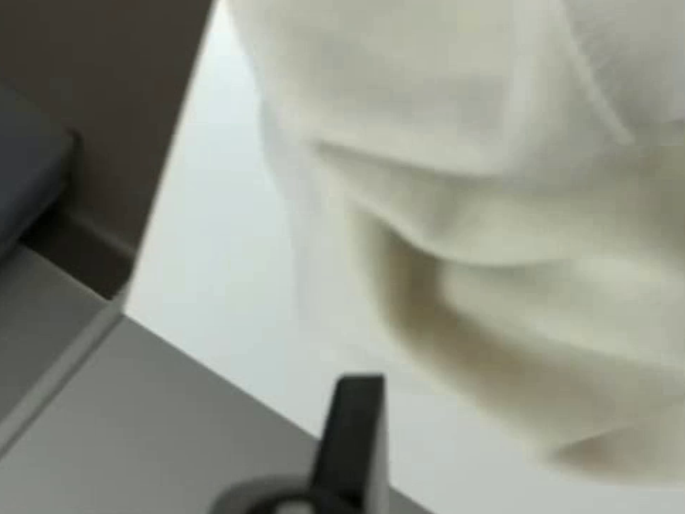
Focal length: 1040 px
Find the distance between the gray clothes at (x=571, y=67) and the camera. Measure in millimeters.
206 millimeters
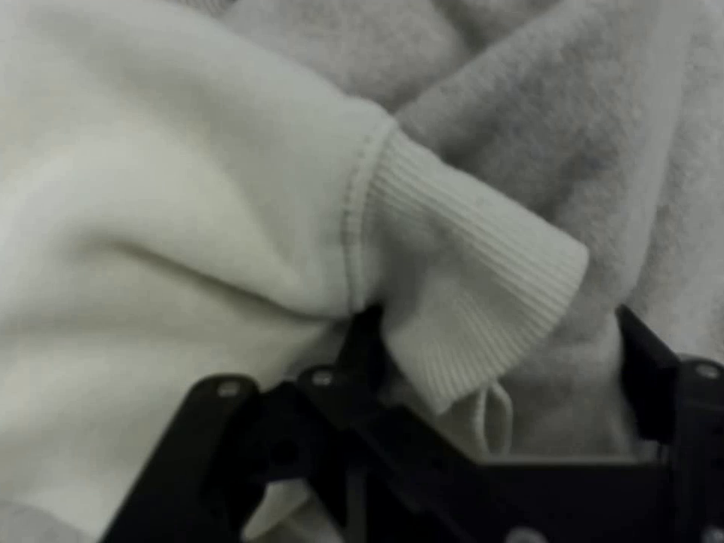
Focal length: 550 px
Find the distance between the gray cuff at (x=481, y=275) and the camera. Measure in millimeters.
114 millimeters
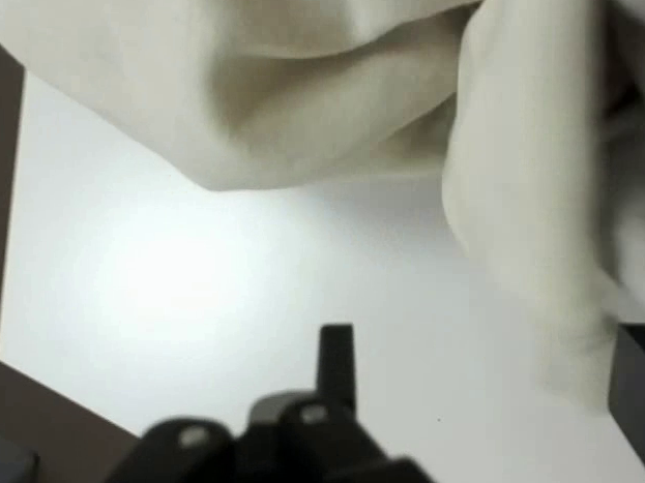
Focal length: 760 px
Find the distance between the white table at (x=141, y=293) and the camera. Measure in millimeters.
478 millimeters
